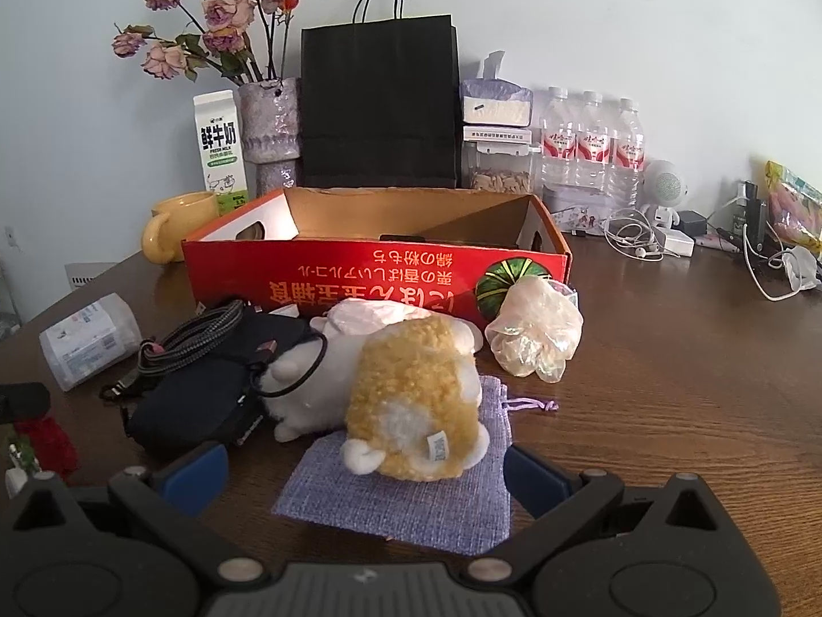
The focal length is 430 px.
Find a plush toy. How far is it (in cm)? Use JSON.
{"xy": [415, 401], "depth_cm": 15.4}
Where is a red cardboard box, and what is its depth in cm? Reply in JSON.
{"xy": [310, 248], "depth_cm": 32.1}
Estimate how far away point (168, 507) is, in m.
0.071
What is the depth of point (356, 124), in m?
0.605
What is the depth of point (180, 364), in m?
0.253
